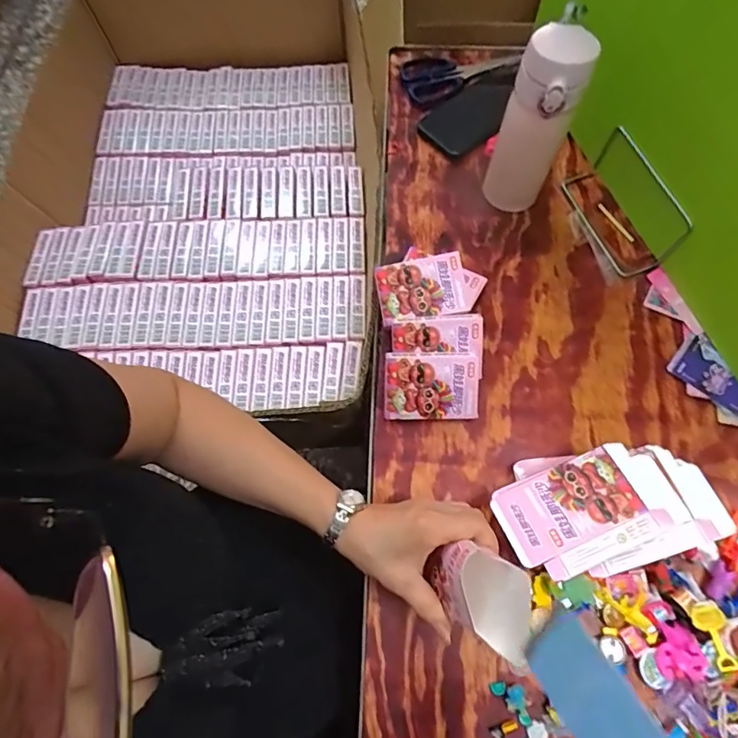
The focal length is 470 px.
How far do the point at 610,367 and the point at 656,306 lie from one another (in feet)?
0.323

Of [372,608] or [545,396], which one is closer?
[372,608]

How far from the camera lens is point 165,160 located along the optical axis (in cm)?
78.9

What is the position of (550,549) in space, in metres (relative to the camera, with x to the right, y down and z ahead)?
(0.157, 0.157, 0.412)

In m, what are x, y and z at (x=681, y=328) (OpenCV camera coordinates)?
(0.348, -0.045, 0.528)

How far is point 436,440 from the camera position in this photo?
0.493 metres

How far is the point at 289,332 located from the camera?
1.948 feet

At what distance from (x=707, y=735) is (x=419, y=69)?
79.0 centimetres

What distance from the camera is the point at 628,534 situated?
40.8 cm

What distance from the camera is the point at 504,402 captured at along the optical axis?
506mm

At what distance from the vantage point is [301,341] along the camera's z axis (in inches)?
23.29

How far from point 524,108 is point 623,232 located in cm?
21.4

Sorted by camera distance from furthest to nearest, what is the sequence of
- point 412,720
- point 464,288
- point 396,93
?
point 396,93 → point 464,288 → point 412,720

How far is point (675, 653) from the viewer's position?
1.354 feet

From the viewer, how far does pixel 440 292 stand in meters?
0.500

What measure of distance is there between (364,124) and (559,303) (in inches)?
17.62

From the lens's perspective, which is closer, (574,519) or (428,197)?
(574,519)

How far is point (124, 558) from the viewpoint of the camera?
0.422m

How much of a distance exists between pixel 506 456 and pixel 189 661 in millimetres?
334

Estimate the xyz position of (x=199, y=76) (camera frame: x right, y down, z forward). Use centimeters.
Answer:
(-29.7, -51.1, 83.0)

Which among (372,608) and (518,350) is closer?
(372,608)

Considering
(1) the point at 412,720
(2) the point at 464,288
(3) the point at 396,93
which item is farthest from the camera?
(3) the point at 396,93

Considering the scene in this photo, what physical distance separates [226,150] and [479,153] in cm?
42.3
